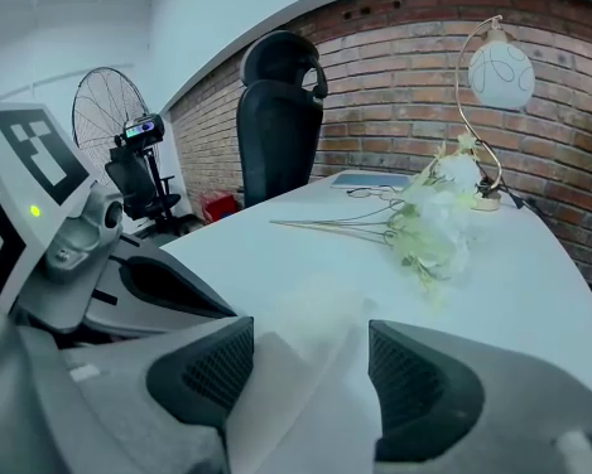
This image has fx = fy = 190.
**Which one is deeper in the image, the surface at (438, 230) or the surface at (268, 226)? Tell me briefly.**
Looks like the surface at (268, 226).

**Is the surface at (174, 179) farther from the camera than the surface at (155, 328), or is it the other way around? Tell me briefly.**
The surface at (174, 179) sits farther back.

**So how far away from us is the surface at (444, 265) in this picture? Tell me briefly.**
Estimated at 14.4 centimeters.

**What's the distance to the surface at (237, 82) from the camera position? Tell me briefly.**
93.6 centimeters, roughly.

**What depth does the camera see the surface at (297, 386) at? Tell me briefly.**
It's about 10.8 centimeters away.

